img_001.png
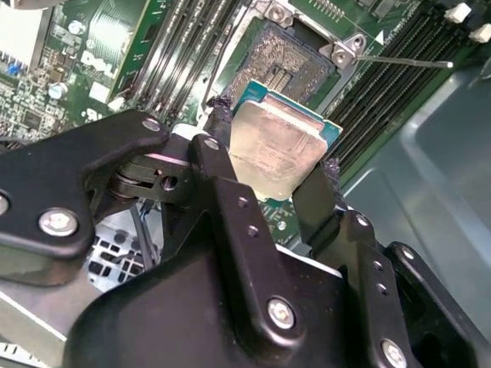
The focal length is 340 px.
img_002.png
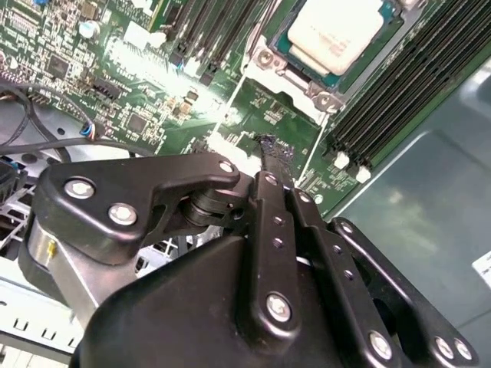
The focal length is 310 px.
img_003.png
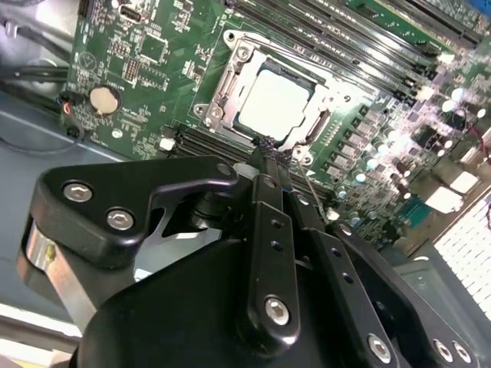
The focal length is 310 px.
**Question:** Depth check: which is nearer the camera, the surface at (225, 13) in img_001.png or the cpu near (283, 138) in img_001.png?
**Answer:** the cpu near (283, 138) in img_001.png

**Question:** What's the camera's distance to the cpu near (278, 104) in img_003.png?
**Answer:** 21.7 centimeters

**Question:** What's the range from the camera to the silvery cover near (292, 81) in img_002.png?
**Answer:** 18.8 centimeters

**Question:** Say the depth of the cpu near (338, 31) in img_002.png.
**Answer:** 17.1 centimeters

